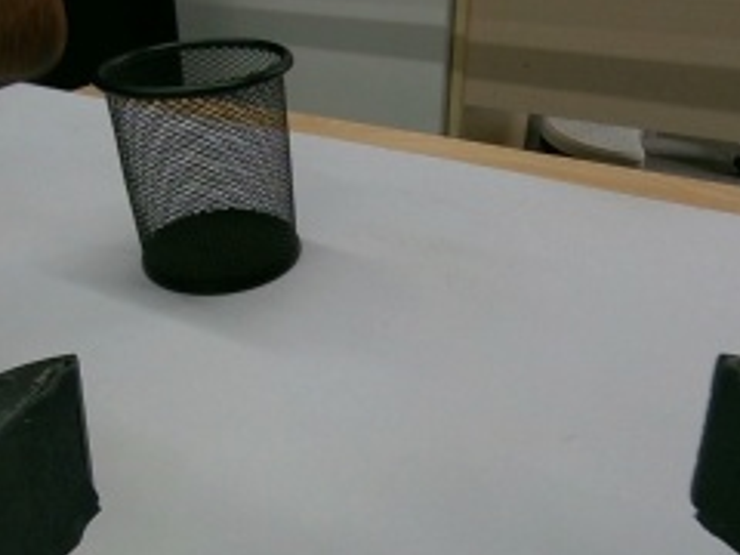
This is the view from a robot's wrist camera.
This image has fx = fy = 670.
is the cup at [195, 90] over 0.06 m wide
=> Yes.
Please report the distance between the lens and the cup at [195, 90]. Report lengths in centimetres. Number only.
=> 26.8
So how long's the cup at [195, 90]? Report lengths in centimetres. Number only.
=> 12.4
